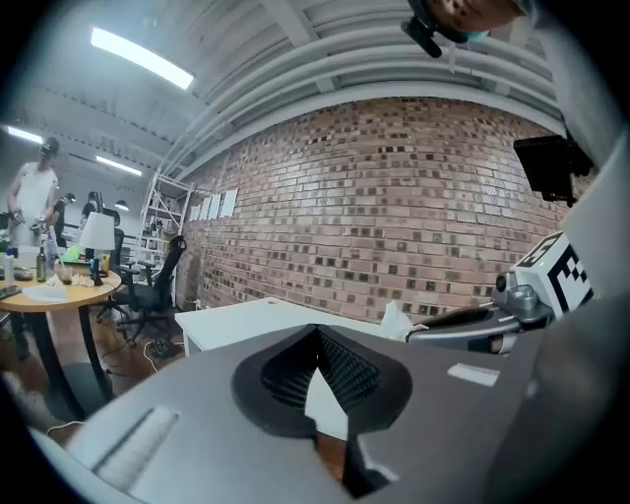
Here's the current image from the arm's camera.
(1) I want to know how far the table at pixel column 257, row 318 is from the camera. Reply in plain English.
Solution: 592 millimetres from the camera.
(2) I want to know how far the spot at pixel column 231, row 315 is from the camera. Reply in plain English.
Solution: 564 millimetres from the camera.
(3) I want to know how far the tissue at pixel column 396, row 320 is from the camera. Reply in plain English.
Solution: 137 millimetres from the camera.
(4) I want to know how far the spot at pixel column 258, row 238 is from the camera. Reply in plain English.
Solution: 1093 millimetres from the camera.
